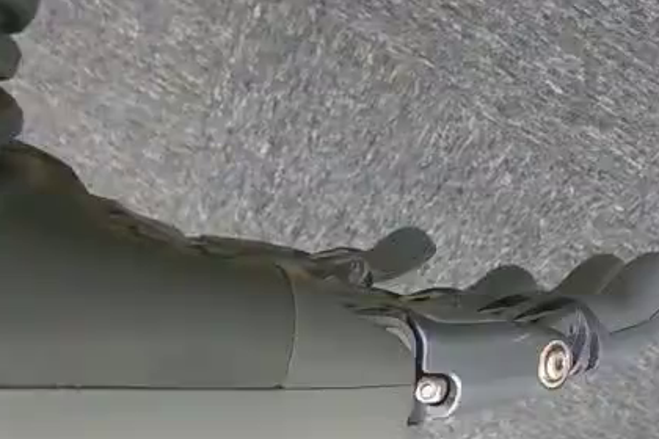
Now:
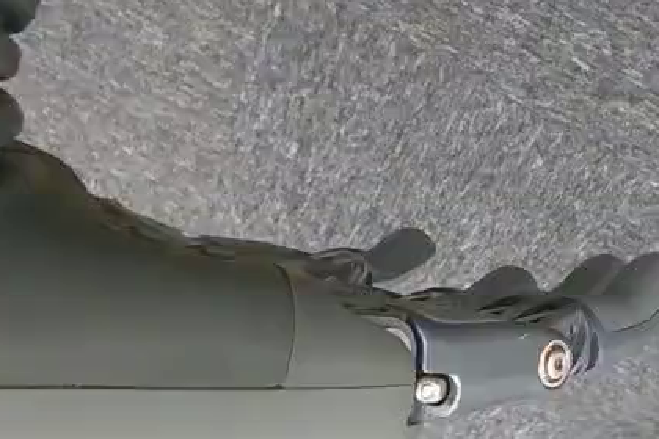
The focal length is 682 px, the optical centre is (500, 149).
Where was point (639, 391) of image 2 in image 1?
[592, 407]
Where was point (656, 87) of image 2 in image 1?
[626, 114]
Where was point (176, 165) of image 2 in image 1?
[144, 157]
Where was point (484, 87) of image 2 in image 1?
[457, 102]
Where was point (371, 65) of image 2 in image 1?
[348, 72]
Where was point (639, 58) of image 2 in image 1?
[611, 86]
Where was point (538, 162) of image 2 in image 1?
[507, 179]
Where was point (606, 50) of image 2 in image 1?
[579, 76]
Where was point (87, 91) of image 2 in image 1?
[58, 77]
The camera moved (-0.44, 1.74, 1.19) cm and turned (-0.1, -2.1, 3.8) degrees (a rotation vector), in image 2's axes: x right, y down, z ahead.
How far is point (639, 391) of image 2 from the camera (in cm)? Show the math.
Same point in image 1: (592, 407)
Lens distortion: small
Corrected for the turn = (592, 407) rotated by (0.1, 2.1, -3.8) degrees = (635, 400)
Shift in y = 400 - 391 = 9 px, too small to triangulate
Depth ≈ 95.2 cm
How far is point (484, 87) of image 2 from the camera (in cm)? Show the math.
Same point in image 1: (457, 102)
Lens distortion: small
Corrected for the turn = (457, 102) rotated by (0.1, 2.1, -3.8) degrees = (479, 103)
Shift in y = 103 - 87 = 16 px
Pixels from centre = 103 - 149 = -46 px
Depth = (focal length * move down - pixels from centre * move ahead) / shift = (682 * 1.74 - (-46) * 1.19) / 16 = (1186.68 - (-54.74)) / 16 = 1241.42 / 16 = 77.6 cm
